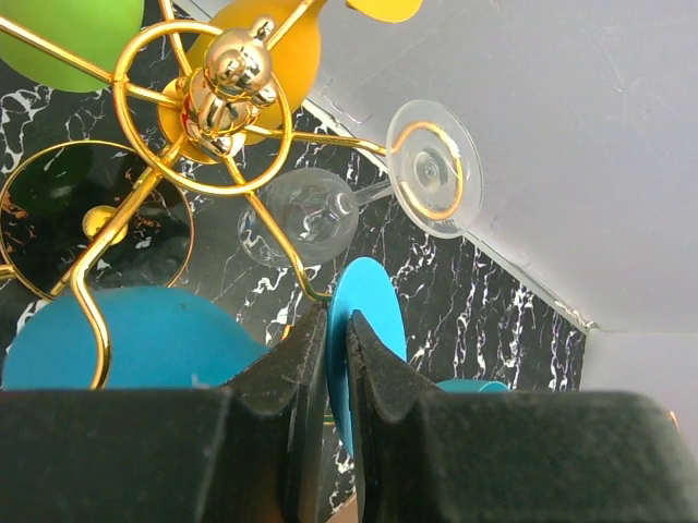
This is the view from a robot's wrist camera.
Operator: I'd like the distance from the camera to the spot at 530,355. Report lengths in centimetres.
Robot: 77.2
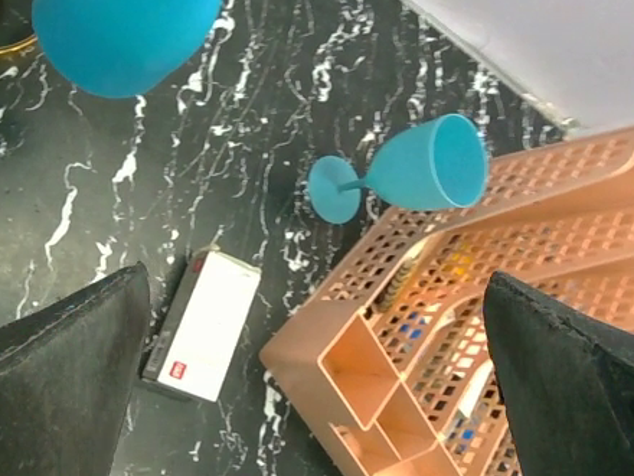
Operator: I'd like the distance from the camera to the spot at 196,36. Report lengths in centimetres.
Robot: 28.4
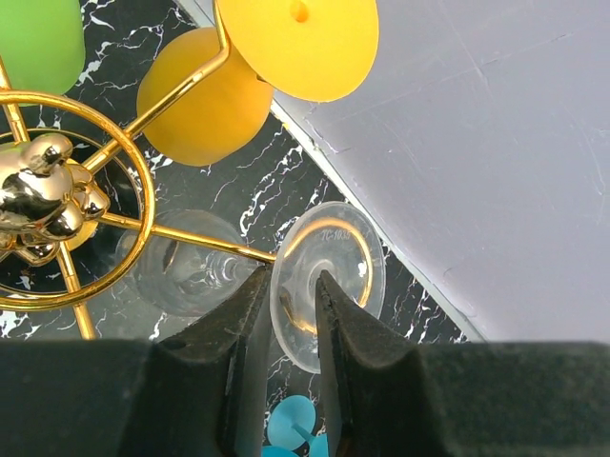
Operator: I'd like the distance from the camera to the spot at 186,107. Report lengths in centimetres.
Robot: 21.2
